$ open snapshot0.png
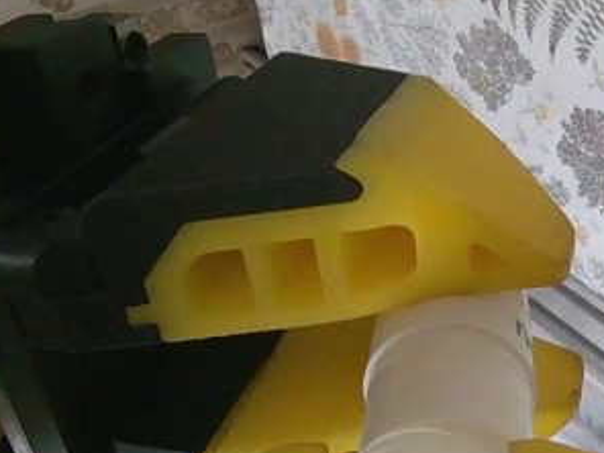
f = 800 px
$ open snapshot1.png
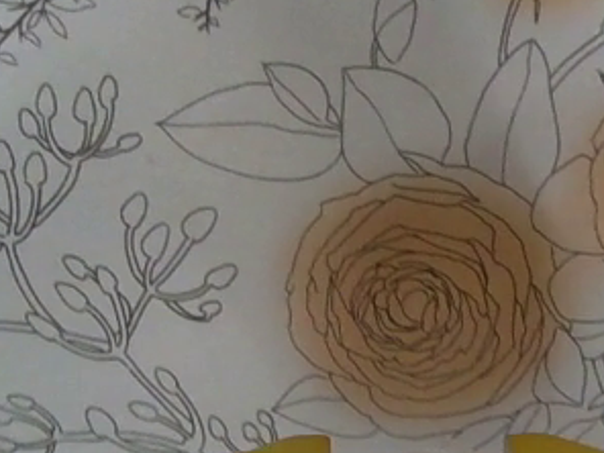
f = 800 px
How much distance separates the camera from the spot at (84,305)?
About 12.6 cm
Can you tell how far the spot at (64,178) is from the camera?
About 12.1 cm
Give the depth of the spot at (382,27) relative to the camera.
About 10.5 cm
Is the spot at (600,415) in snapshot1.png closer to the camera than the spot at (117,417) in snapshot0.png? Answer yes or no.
Yes
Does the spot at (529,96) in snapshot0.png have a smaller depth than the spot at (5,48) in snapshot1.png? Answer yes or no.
No
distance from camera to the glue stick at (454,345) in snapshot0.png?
About 11.1 cm
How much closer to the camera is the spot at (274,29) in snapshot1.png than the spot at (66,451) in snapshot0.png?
2.9 cm
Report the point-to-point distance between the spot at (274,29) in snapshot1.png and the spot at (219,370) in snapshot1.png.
About 5.2 cm
